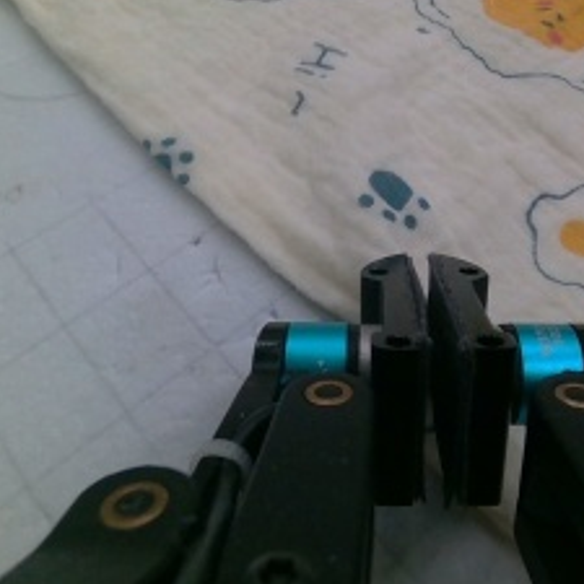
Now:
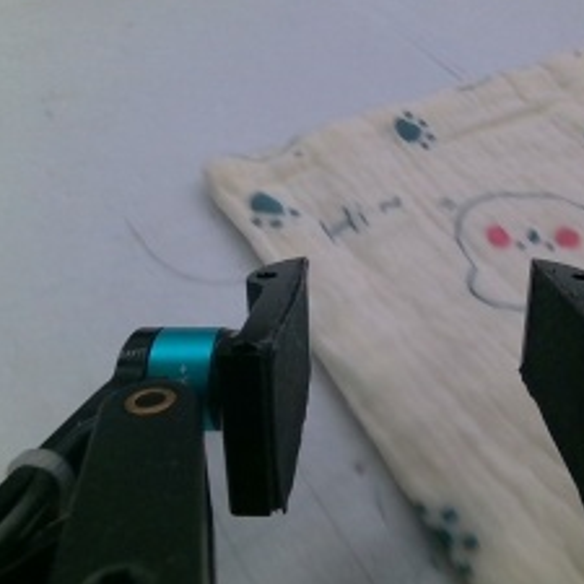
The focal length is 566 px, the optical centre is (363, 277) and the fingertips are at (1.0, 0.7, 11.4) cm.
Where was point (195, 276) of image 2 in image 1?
[23, 95]
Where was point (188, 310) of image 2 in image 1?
[18, 127]
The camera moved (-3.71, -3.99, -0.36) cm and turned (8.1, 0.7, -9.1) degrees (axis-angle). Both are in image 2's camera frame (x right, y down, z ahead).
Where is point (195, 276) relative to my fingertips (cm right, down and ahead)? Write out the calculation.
Same point in image 1: (23, 95)
Lens distortion: small
Corrected for the turn = (23, 95) rotated by (-8.1, -0.7, 9.1) degrees = (53, 129)
Shift in y = 129 - 276 = -147 px
Pixels from centre = 129 - 277 = -148 px
Depth = (focal length × move down - pixels from centre × move ahead) / shift = (566 × (-3.99) - (-148) × (-0.36)) / (-147) = (-2258.34 - 53.28) / (-147) = -2311.62 / (-147) = 15.7 cm
Right of the camera = (x - centre x) × depth / focal length = (195 - 363) × 15.7 / 566 = -4.7 cm
Down from the camera = (y - centre y) × depth / focal length = (276 - 277) × 15.7 / 566 = 0.0 cm
Offset = (right, down, depth) - fingertips = (-4.7, 0.0, 15.7) - (1.0, 0.7, 11.4) = (-5.7, -0.7, 4.3) cm
Between the fingers? no
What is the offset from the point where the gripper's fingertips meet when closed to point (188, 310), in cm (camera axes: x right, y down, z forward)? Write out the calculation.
Same point in image 1: (18, 127)
Lens distortion: small
Corrected for the turn = (18, 127) rotated by (-8.1, -0.7, 9.1) degrees = (41, 158)
Shift in y = 158 - 310 = -152 px
Pixels from centre = 158 - 277 = -119 px
Depth = (focal length × move down - pixels from centre × move ahead) / shift = (566 × (-3.99) - (-119) × (-0.36)) / (-152) = (-2258.34 - 42.84) / (-152) = -2301.18 / (-152) = 15.1 cm
Right of the camera = (x - centre x) × depth / focal length = (188 - 363) × 15.1 / 566 = -4.7 cm
Down from the camera = (y - centre y) × depth / focal length = (310 - 277) × 15.1 / 566 = 0.9 cm
Offset = (right, down, depth) - fingertips = (-4.7, 0.9, 15.1) - (1.0, 0.7, 11.4) = (-5.7, 0.2, 3.7) cm
Between the fingers? no
